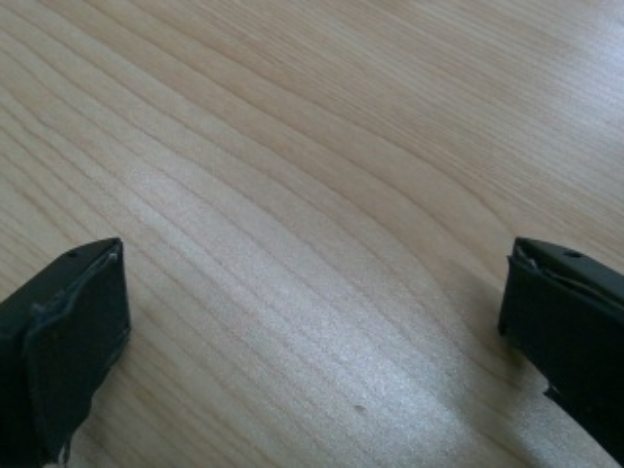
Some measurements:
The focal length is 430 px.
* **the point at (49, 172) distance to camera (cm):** 11.5
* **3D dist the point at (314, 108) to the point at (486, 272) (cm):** 6.8
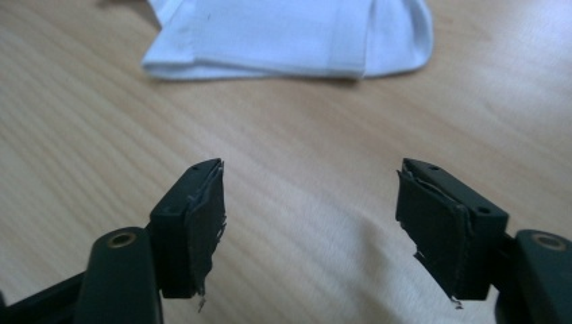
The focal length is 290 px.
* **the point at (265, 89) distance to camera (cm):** 17.2
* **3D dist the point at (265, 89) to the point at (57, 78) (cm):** 13.6
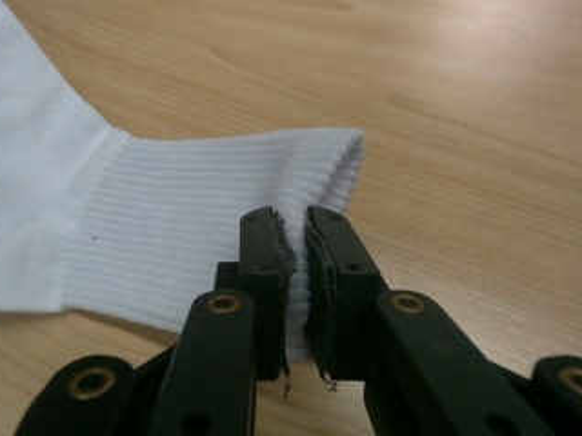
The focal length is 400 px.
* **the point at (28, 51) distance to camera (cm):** 18.5
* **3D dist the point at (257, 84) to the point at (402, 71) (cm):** 6.9
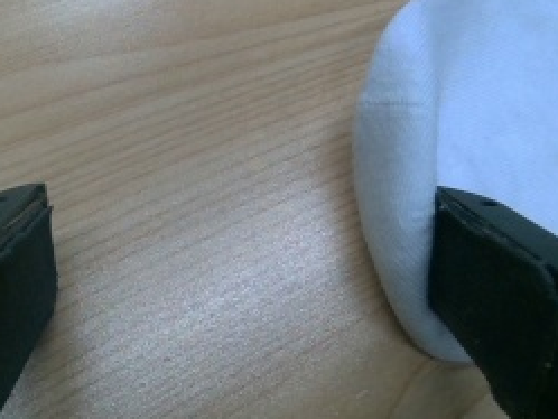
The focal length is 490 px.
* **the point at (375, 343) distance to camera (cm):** 10.2
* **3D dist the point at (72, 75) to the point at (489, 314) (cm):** 10.6
